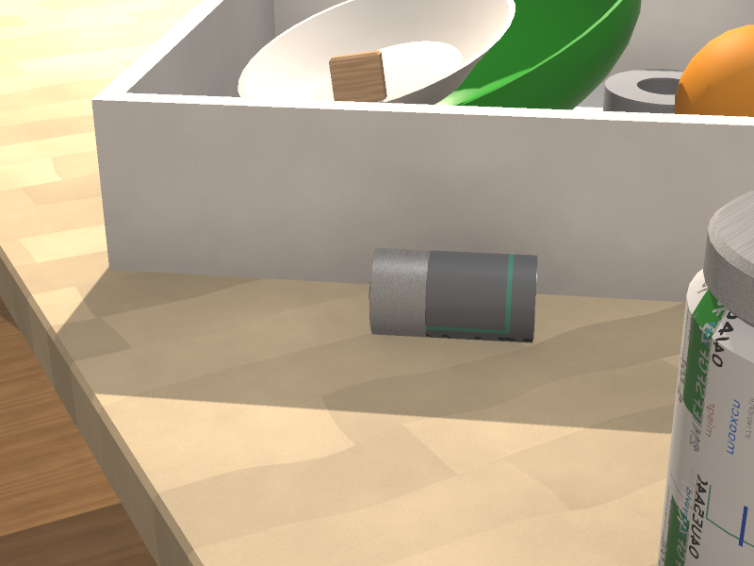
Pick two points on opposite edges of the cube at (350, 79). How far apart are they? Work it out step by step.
True size ~ 2.3 cm
Edges: (332, 82), (383, 75)
Apparent size = sqrt((383 - 332)**2 + (82 - 75)**2) = 51 px
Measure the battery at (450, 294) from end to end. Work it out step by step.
True size ~ 6.1 cm
Edges: (369, 291), (536, 299)
Apparent size = sqrt((536 - 369)**2 + (299 - 291)**2) = 167 px
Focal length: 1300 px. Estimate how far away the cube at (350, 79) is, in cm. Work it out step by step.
Depth = focal length * true size / apparent size = 1300 * 2.3 / 51 = 58.6 cm
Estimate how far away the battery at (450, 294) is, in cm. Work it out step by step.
Depth = focal length * true size / apparent size = 1300 * 6.1 / 167 = 47.5 cm
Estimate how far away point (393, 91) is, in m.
0.633
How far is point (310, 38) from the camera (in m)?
0.687
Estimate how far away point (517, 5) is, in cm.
71.6
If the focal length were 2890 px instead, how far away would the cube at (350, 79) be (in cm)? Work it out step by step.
Depth = focal length * true size / apparent size = 2890 * 2.3 / 51 = 130.3 cm
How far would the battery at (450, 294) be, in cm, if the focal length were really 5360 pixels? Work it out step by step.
Depth = focal length * true size / apparent size = 5360 * 6.1 / 167 = 195.8 cm
